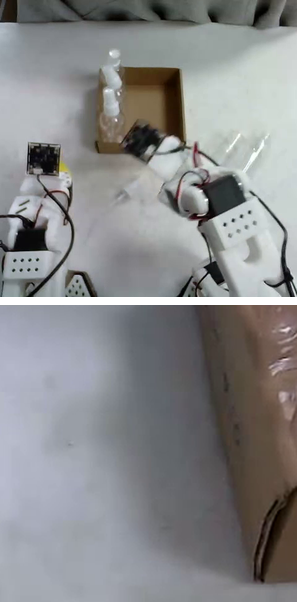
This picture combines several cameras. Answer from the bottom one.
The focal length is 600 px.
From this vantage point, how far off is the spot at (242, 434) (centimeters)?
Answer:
21.0cm.
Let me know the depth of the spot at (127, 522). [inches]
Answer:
8.6in.
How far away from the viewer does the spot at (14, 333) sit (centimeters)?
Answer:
28.5cm.
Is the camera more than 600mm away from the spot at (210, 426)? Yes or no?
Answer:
No.
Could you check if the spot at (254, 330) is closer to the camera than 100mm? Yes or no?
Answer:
No.
